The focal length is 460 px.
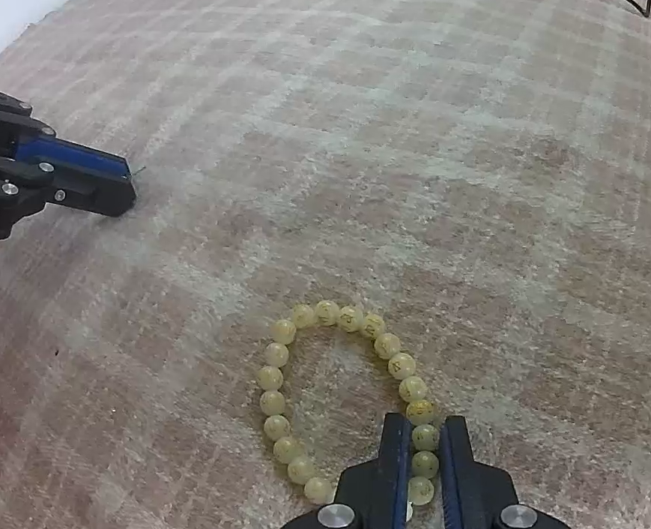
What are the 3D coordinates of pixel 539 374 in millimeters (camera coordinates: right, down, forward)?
(61, 31, 120)

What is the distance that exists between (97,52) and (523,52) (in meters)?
0.314

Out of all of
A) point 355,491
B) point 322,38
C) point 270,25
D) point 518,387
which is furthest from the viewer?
point 270,25

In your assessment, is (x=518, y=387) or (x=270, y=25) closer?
(x=518, y=387)

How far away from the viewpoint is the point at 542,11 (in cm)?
25.1

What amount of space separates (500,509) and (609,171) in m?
0.147

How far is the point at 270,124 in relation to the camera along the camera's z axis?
0.677ft

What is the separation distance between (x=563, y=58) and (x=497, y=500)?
0.763 ft

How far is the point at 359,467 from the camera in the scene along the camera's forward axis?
0.092 metres

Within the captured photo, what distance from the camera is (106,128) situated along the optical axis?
0.238 meters

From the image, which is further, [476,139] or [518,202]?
[476,139]

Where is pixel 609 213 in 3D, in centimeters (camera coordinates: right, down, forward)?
(10.3, -2.1, 14.7)

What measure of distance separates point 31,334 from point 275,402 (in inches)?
4.62

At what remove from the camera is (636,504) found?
0.302ft

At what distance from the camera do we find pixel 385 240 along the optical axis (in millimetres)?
157

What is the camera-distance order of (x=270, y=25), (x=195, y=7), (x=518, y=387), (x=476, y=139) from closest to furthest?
(x=518, y=387) < (x=476, y=139) < (x=270, y=25) < (x=195, y=7)

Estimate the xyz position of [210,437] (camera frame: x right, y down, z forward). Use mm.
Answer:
(-36, 50, 128)

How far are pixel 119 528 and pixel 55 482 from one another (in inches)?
1.29

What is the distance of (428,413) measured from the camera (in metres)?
0.119

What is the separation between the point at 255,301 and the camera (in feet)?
0.499

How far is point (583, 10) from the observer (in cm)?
25.3

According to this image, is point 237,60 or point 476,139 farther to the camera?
point 237,60

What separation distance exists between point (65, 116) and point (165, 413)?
0.230 metres
